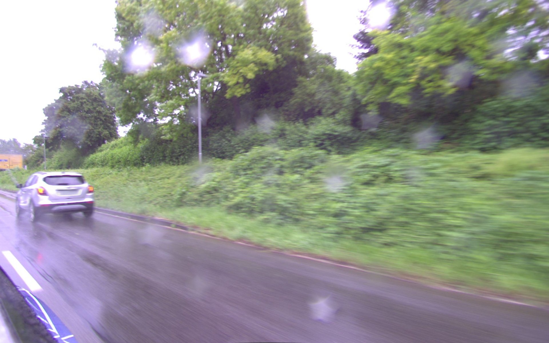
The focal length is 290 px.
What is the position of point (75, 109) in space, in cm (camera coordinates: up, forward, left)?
(805, 3849, 2630)

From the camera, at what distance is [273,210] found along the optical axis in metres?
7.29

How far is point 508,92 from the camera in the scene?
10978 millimetres

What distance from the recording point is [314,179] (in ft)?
28.4

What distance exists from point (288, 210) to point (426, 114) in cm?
1021

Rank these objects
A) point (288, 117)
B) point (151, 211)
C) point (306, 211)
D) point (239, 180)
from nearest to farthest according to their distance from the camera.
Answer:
1. point (306, 211)
2. point (239, 180)
3. point (151, 211)
4. point (288, 117)

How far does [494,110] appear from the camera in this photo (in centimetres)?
950

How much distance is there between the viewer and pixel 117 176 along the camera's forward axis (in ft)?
61.0

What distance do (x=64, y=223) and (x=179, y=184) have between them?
4273 mm

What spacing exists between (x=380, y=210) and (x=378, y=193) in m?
0.71

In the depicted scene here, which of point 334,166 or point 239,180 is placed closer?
point 334,166

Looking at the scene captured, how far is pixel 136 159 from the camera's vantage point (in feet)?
87.7

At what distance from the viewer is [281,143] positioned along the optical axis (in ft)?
51.2

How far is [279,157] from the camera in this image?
9310 millimetres

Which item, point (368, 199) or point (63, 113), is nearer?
point (368, 199)

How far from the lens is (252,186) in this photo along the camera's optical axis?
8890mm

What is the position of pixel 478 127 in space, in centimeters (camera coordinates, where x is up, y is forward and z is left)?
(145, 996, -729)

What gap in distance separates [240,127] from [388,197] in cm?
1615

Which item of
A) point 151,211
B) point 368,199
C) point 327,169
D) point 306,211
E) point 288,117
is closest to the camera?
point 368,199

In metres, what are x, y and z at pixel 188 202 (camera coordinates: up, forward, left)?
(-1.13, 10.33, 2.98)

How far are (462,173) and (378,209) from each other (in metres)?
2.16

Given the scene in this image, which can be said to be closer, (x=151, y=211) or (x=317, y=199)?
(x=317, y=199)

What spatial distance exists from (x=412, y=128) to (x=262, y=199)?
9.75 m
